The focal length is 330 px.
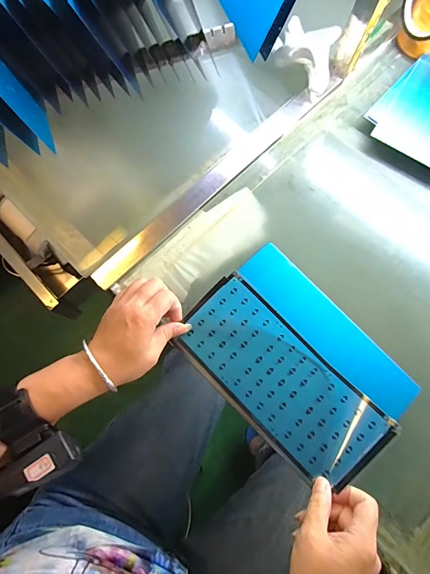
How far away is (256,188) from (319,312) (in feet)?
0.631

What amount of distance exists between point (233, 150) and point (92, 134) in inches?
7.91

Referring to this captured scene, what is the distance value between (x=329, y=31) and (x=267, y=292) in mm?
375

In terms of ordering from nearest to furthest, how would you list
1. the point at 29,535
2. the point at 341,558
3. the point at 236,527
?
the point at 341,558, the point at 29,535, the point at 236,527

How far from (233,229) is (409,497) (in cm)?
37.1

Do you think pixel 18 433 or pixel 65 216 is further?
pixel 65 216

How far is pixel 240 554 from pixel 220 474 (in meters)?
0.639

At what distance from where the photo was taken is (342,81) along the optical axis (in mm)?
509

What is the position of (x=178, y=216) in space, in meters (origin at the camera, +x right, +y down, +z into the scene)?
(-0.050, -0.094, 0.441)

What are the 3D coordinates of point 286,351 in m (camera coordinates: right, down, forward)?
(0.085, 0.077, 0.391)

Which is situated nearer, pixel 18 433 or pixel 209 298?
pixel 18 433

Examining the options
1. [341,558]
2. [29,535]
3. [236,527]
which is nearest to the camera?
[341,558]

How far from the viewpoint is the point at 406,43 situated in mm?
516

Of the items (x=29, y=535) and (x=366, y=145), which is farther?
(x=366, y=145)

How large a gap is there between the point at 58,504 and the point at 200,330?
305 mm

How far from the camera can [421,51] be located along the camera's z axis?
50.7cm

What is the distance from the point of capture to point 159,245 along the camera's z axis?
431 millimetres

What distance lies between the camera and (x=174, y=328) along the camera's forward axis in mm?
382

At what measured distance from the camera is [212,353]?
39.2cm

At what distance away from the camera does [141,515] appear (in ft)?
1.414

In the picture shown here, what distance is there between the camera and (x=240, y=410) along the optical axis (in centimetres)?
38.0

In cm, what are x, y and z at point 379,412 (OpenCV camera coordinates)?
(17.8, 13.6, 35.5)

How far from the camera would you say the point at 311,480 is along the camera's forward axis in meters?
0.358
